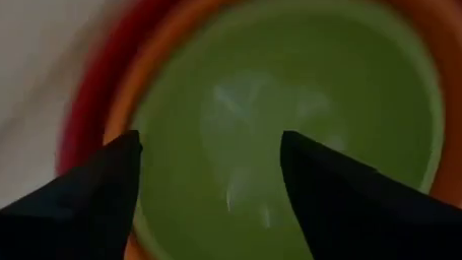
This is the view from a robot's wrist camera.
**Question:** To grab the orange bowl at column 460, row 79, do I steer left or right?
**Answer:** right

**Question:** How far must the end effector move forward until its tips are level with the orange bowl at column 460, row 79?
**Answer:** 86 mm

